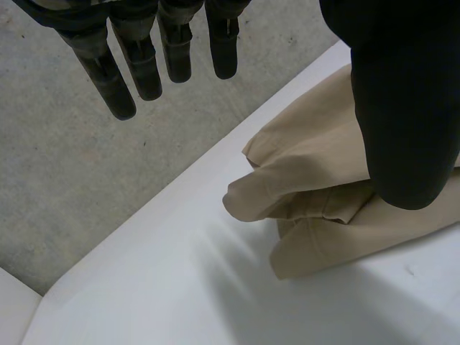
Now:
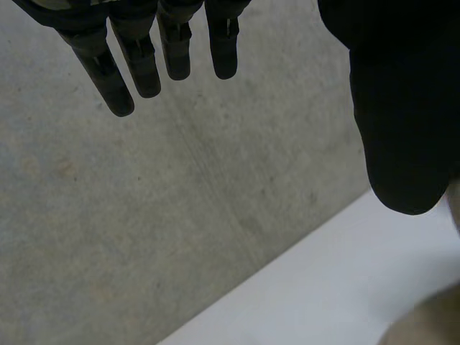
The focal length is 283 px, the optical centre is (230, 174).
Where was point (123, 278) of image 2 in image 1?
[107, 139]
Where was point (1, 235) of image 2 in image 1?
out of view
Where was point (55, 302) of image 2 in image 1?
[46, 167]
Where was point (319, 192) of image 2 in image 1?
[299, 34]
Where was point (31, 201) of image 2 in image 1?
out of view
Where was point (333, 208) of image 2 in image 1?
[314, 51]
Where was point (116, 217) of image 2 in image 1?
[83, 77]
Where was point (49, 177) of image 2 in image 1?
out of view
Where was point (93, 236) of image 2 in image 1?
[64, 99]
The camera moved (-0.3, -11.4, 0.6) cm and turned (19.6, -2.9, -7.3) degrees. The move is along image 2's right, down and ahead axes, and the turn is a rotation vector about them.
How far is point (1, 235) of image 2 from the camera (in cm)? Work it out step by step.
In image 1: out of view, so can't triangulate
Estimated depth: about 51.7 cm
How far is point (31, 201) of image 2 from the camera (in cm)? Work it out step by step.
In image 1: out of view, so can't triangulate
Estimated depth: about 53.6 cm
